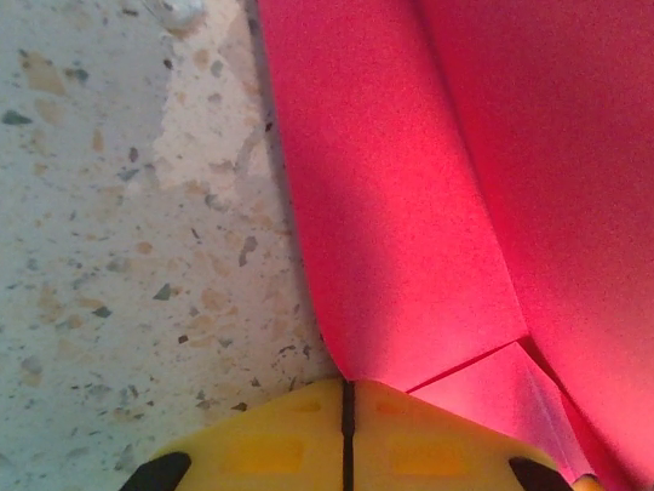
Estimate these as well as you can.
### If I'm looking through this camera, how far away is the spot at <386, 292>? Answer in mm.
87 mm

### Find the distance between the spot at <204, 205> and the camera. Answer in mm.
70 mm

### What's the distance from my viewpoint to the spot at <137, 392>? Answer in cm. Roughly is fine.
7 cm

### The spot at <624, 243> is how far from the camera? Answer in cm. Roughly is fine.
8 cm

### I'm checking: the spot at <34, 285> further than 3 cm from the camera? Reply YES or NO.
YES

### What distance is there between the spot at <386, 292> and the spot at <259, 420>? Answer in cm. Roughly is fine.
3 cm

